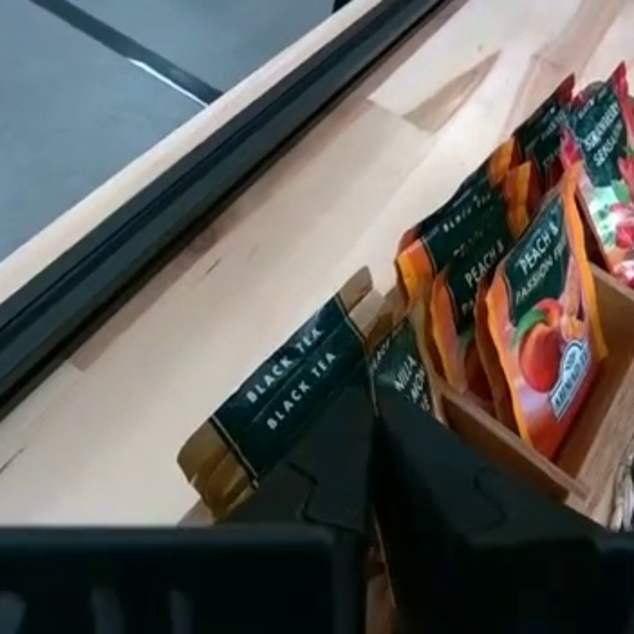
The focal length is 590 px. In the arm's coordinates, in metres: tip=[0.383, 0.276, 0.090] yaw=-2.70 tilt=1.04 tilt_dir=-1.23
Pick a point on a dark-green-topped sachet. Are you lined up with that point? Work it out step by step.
Dark-green-topped sachet: pixel (302, 385)
Going straight down, the gripper lands at: (301, 557)
Error right in the image ≈ -0.011 m
Error up in the image ≈ 0.017 m
Image right, in the arm's axes = (cos(yaw), sin(yaw)) = (cos(-2.70), sin(-2.70)) = (-0.904, -0.427)
Image up, in the arm's axes = (-sin(yaw), cos(yaw)) = (0.427, -0.904)
Move = error right × image right + error up × image up = -0.011 × (-0.904, -0.427) + 0.017 × (0.427, -0.904) = (0.017, -0.011) m
New position = tip + move = (0.383, 0.276) + (0.017, -0.011) = (0.400, 0.265) m
Distance to move = √(0.017² + (-0.011)²) = 0.02025 m
Lined up (within 0.02 m)? 0.02025 ≥ 0.02, so no
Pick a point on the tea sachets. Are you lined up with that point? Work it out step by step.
Tea sachets: pixel (542, 336)
Going straight down, the gripper lands at: (301, 557)
Error right in the image ≈ 0.061 m
Error up in the image ≈ 0.050 m
Image right, in the arm's axes = (cos(yaw), sin(yaw)) = (cos(-2.70), sin(-2.70)) = (-0.904, -0.427)
Image up, in the arm's axes = (-sin(yaw), cos(yaw)) = (0.427, -0.904)
Move = error right × image right + error up × image up = 0.061 × (-0.904, -0.427) + 0.050 × (0.427, -0.904) = (-0.034, -0.071) m
New position = tip + move = (0.383, 0.276) + (-0.034, -0.071) = (0.349, 0.205) m
Distance to move = √((-0.034)² + (-0.071)²) = 0.079 m
Lined up (within 0.02 m)? 0.079 ≥ 0.02, so no
